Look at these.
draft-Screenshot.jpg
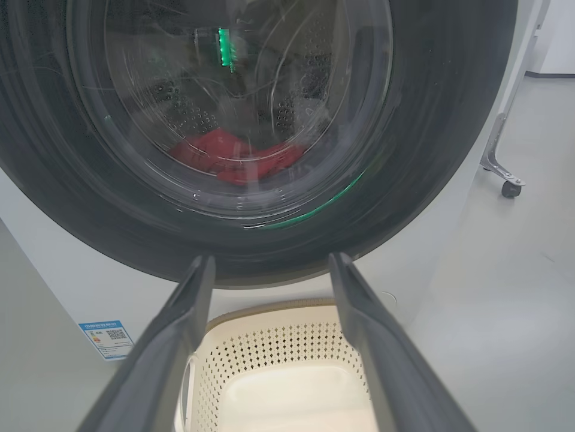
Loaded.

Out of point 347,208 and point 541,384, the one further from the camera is point 541,384.
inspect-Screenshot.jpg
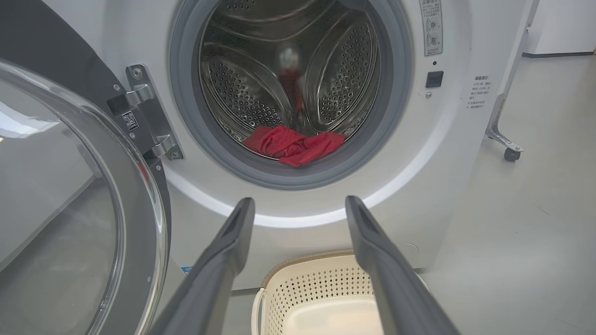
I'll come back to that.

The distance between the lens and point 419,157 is 382 mm.
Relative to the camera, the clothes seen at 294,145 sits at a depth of 440 mm.
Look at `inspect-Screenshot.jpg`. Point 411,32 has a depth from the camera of 297 mm.
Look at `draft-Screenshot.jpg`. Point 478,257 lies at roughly 831 mm from the camera.
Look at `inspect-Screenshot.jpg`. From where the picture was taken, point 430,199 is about 426 mm away.
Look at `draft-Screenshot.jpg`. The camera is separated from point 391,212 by 344 mm.
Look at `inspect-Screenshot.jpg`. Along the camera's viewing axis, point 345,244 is 480 mm out.
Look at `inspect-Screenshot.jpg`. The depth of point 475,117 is 335 mm.
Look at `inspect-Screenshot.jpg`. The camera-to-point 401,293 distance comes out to 60 mm.
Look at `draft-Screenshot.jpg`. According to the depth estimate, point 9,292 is 494 mm from the camera.
